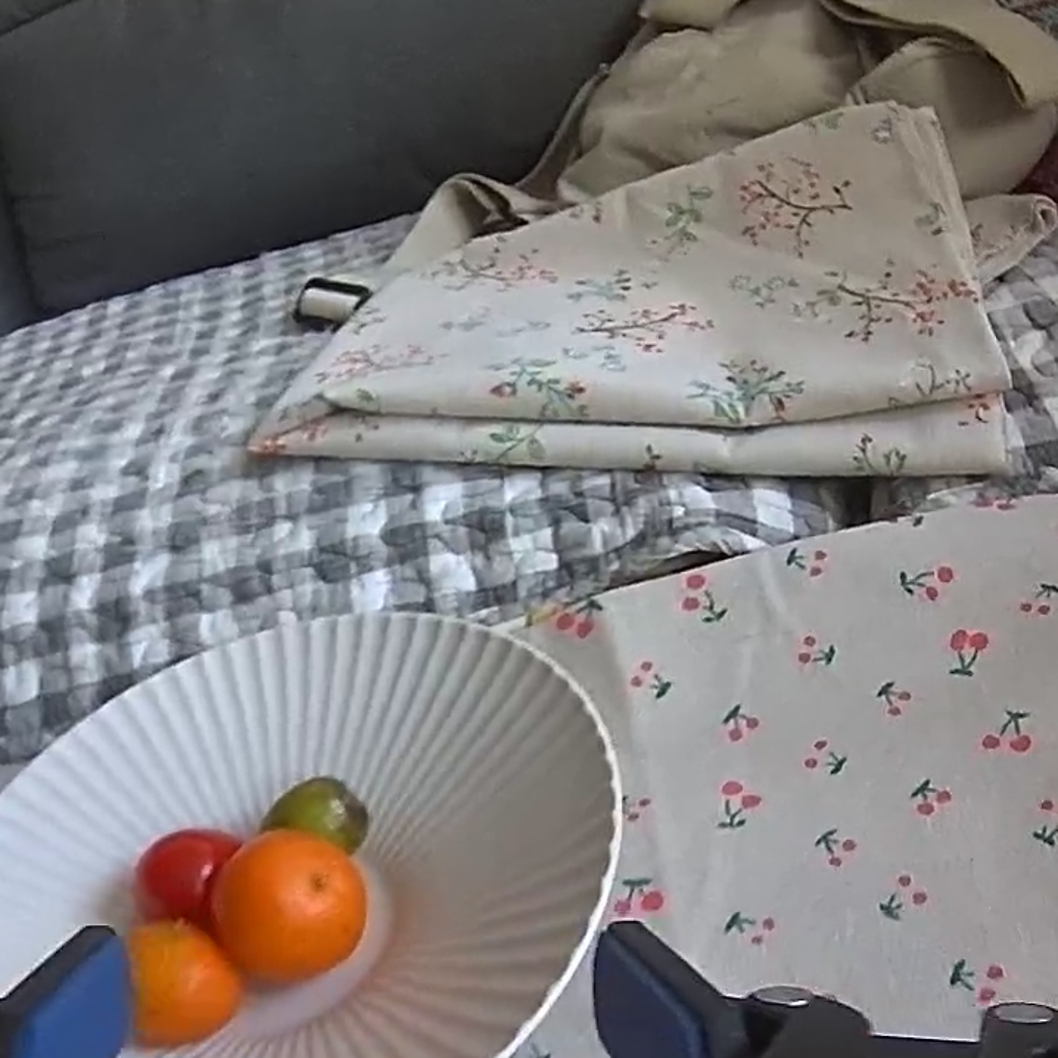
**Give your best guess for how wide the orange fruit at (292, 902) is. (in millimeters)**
42 mm.

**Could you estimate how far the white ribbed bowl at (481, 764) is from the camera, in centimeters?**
32.0 cm.

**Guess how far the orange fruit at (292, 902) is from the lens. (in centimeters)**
28.9 cm.

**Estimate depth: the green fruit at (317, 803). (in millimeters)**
325 mm.

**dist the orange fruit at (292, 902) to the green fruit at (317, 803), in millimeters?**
43 mm.

